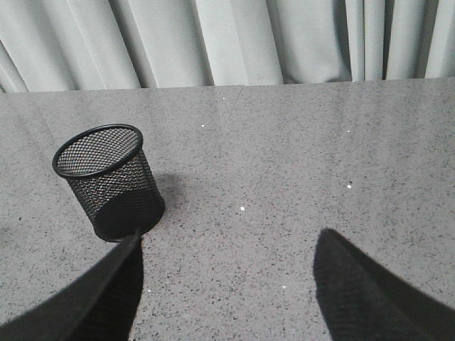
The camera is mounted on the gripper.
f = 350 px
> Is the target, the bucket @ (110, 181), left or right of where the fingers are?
Left
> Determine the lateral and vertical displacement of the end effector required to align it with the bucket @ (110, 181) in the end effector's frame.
Left: 11.2 cm and down: 6.3 cm
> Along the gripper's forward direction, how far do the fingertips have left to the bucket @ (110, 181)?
Approx. 20.9 cm
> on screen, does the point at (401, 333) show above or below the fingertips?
Below
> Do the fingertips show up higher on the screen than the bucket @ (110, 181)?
No
